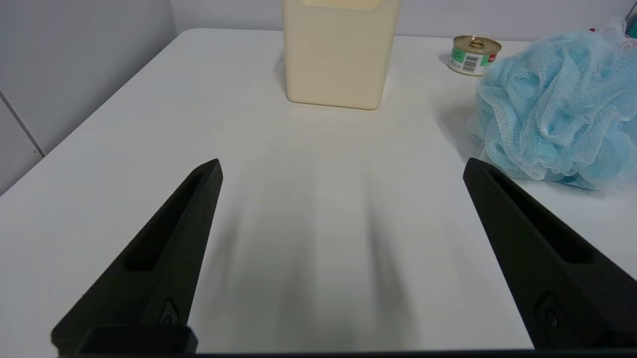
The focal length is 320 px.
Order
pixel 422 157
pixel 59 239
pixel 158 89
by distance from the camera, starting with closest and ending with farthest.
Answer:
pixel 59 239 < pixel 422 157 < pixel 158 89

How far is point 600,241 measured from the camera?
0.773 ft

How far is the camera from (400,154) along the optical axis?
307mm

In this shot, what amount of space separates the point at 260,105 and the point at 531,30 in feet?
1.730

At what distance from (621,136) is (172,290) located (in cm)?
29.3

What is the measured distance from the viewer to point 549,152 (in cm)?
24.4

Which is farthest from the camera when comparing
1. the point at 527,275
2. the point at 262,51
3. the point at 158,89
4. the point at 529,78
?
the point at 262,51

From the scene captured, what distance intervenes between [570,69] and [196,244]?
0.889ft

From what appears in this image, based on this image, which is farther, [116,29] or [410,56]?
[410,56]

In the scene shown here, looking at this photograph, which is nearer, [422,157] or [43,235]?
[43,235]

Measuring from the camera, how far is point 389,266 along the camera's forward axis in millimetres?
213

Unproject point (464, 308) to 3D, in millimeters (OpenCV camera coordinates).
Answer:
(85, 75, 192)

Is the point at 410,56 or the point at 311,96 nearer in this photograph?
the point at 311,96

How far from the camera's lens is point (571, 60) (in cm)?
22.9

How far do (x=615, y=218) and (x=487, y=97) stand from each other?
139 millimetres

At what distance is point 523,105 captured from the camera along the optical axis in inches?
9.73

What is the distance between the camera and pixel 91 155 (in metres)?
0.291

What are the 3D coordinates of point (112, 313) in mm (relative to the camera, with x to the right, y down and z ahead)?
(-42, 26, 63)

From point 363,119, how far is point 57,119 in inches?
12.16

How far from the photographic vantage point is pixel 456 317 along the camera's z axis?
0.188m

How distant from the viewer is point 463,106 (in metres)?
0.386

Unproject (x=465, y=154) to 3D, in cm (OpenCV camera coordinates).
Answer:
(13.8, -2.8, 31.1)

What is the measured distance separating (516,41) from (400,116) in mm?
395
